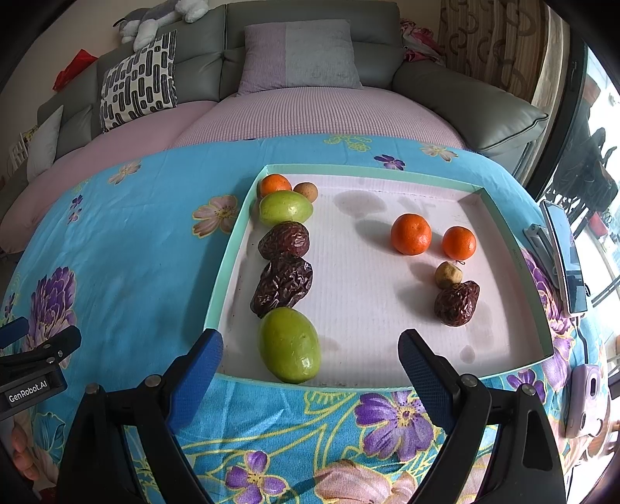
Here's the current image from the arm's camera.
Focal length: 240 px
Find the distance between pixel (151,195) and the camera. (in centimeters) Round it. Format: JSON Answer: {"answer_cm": 29}
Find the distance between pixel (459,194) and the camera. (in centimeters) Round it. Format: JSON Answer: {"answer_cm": 26}
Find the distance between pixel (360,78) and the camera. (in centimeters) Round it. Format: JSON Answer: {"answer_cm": 71}
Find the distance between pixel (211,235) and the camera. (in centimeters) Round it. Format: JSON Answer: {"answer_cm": 24}
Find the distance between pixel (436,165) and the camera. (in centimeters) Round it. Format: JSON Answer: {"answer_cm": 32}
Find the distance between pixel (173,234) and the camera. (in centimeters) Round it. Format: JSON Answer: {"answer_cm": 24}
